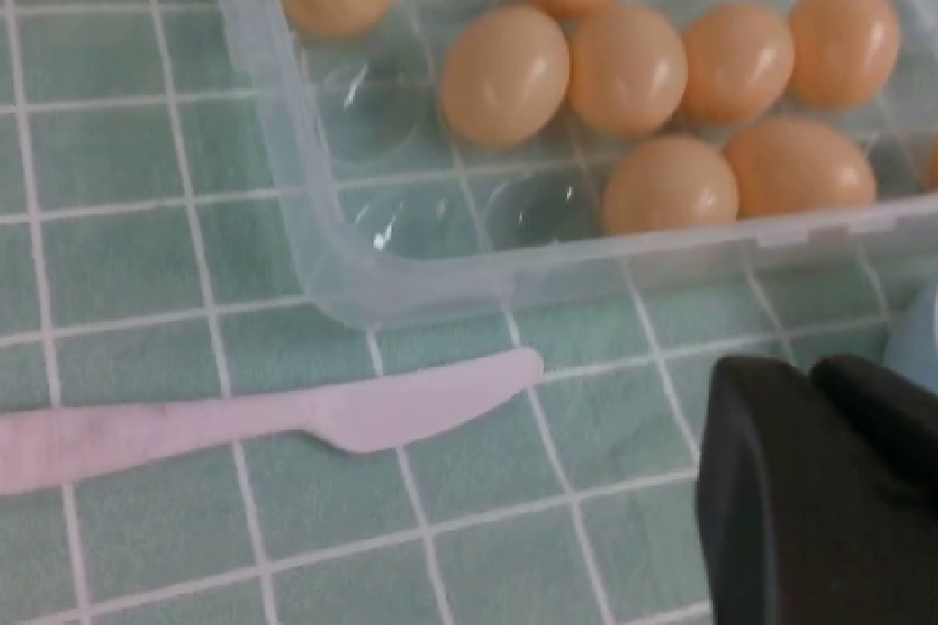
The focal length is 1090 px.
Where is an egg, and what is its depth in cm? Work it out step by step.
Location: (506, 67)
Opposite edges: (505, 8), (505, 146)
Span in pixels = 146 - 8 = 138 px
Physical span ~ 4.9 cm
Depth = focal length * physical span / span in pixels = 1090 * 4.9 / 138 = 38.7 cm
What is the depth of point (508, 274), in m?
0.31
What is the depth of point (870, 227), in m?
0.36
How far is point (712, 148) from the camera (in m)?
0.38
